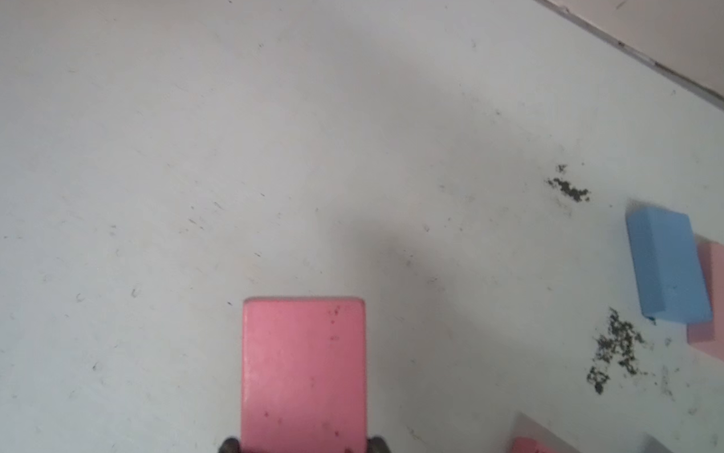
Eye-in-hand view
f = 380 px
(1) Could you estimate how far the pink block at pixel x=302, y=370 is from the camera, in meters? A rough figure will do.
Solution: 0.09 meters.
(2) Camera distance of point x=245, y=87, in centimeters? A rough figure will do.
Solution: 23 centimeters.
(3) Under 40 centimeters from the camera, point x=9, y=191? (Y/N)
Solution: Y.
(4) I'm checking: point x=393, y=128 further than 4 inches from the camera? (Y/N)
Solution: Y.
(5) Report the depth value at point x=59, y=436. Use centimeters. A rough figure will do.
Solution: 14 centimeters.
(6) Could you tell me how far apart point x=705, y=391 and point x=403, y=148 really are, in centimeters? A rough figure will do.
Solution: 21 centimeters.
